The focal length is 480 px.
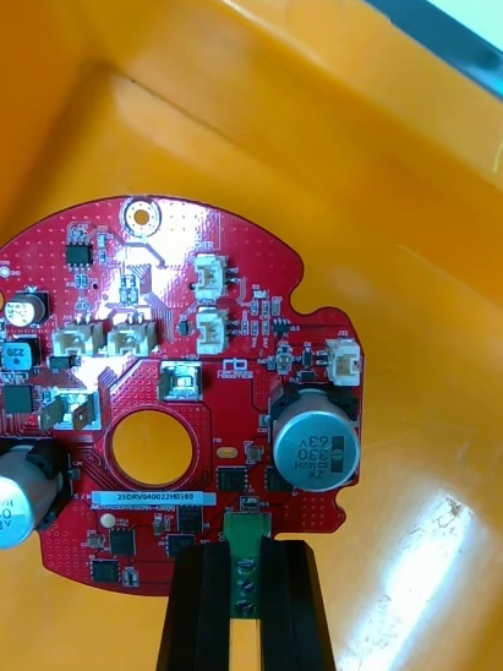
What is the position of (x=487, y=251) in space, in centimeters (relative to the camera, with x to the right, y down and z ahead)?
(6.8, -2.4, 13.7)

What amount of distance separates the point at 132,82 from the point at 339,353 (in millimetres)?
114

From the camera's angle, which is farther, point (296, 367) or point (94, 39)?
point (94, 39)

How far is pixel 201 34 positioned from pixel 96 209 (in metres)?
0.047

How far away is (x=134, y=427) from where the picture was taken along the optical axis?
0.532ft

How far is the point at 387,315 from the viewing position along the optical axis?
171 mm

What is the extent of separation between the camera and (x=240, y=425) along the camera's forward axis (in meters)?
0.114

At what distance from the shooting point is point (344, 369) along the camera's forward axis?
0.108 m

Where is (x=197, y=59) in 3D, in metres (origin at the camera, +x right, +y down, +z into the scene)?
(-0.014, -0.070, 0.120)

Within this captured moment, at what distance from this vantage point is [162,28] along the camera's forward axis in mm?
114

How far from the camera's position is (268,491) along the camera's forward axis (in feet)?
0.382

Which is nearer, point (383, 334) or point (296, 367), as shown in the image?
point (296, 367)

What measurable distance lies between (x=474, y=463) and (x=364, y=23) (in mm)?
152

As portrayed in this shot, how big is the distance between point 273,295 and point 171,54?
0.071 meters

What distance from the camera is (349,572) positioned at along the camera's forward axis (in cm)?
17.9

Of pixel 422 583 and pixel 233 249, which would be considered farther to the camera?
pixel 422 583

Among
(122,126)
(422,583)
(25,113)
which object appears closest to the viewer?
(25,113)

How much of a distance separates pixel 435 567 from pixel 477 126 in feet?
0.514

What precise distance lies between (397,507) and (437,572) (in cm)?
3.1

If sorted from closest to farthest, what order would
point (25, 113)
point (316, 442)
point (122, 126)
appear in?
point (316, 442), point (25, 113), point (122, 126)

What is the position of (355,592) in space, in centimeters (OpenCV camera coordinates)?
(3.9, 9.6, 17.9)

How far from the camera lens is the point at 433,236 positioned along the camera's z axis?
147mm

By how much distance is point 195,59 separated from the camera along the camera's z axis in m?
0.121
